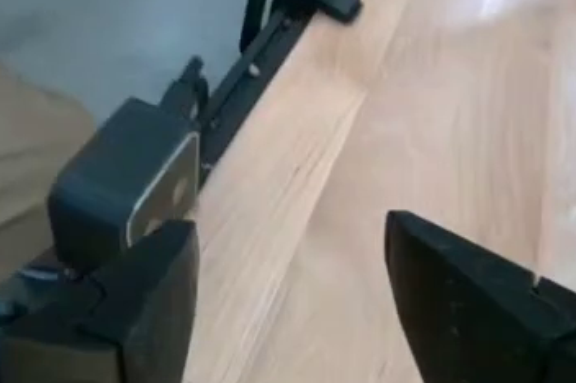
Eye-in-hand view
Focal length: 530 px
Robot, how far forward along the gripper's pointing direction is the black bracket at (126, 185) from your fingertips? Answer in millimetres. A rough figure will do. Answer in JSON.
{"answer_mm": 35}
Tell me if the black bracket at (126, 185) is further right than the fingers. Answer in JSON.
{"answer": false}
